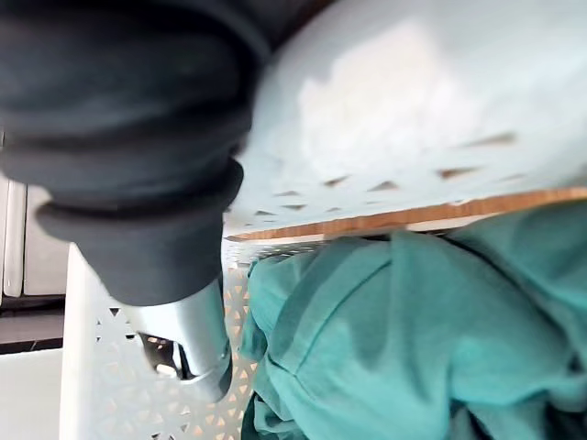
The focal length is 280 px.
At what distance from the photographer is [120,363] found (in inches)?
5.27

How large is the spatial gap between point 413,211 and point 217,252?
7.8 cm

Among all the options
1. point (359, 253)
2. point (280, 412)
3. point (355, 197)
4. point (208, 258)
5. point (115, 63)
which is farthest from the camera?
point (280, 412)

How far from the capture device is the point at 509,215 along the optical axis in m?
0.09

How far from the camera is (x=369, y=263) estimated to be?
110 mm

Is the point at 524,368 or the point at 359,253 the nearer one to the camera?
the point at 524,368

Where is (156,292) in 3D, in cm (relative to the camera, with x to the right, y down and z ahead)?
(-2.8, 1.4, 6.0)

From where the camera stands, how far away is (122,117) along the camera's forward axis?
3.7cm

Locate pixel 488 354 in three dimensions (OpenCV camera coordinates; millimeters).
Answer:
(57, 35, 77)

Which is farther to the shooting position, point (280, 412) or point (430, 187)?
point (280, 412)

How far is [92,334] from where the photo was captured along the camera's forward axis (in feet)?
0.41

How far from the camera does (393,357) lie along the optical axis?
0.09 meters

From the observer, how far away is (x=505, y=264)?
0.269ft

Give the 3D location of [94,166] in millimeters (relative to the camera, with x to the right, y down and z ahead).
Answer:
(-28, -9, 41)

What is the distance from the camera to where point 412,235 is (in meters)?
0.11

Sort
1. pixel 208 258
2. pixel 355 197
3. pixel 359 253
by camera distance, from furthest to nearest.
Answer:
pixel 359 253 → pixel 355 197 → pixel 208 258

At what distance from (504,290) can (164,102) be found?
0.10m

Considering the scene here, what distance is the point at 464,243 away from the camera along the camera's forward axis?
0.313 feet

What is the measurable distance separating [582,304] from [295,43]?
0.09 meters

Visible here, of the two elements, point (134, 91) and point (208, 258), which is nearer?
point (134, 91)

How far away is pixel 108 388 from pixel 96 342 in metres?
0.02

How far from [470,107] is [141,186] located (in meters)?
0.05

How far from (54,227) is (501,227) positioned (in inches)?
4.47
